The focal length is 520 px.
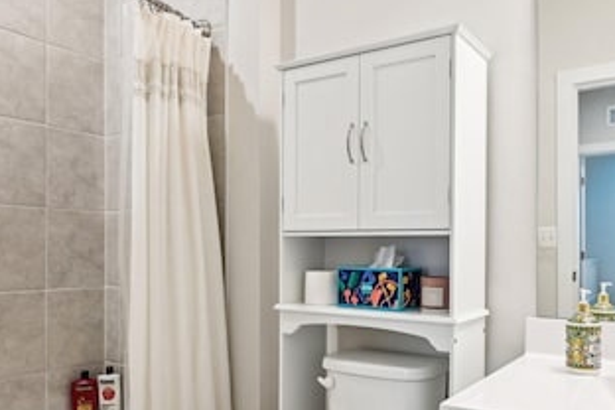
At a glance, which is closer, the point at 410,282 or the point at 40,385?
the point at 410,282

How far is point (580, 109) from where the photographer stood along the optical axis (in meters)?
1.38

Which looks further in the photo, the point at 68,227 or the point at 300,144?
the point at 68,227

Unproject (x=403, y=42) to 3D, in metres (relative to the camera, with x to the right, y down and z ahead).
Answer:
(0.29, -0.47, 1.54)

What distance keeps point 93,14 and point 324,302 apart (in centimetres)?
178

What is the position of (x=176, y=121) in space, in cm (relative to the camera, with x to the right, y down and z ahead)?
(-44, -29, 206)

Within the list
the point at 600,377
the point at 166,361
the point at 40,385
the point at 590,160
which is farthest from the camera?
the point at 40,385

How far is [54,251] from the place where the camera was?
2441mm

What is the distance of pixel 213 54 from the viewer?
7.49ft

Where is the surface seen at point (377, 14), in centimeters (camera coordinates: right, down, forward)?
(27, -67, 190)

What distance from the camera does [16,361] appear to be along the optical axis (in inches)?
90.1

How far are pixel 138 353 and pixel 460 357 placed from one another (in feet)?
3.67

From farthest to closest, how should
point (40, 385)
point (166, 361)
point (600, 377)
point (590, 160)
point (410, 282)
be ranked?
point (40, 385)
point (166, 361)
point (410, 282)
point (590, 160)
point (600, 377)

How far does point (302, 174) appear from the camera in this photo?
178 centimetres

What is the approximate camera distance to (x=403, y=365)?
1.53 m

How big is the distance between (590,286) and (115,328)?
2056 millimetres

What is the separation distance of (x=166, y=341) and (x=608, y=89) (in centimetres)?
167

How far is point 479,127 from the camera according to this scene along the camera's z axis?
152 cm

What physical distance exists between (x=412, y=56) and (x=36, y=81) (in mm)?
1662

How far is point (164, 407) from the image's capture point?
75.0 inches

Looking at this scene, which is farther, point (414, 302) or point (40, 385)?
point (40, 385)

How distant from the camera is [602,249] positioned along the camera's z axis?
1298 mm

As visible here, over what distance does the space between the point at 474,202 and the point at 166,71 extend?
1217 mm
